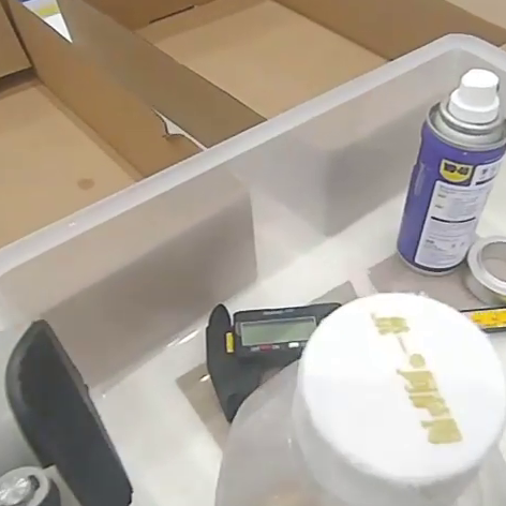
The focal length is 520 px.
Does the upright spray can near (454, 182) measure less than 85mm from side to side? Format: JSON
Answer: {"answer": true}
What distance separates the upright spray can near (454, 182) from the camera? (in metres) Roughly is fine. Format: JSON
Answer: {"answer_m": 0.26}
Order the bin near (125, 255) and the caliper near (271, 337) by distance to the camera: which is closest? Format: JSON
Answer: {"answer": "bin"}
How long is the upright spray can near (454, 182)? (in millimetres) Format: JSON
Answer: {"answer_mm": 116}
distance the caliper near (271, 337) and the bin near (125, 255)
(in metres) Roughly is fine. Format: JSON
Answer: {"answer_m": 0.08}
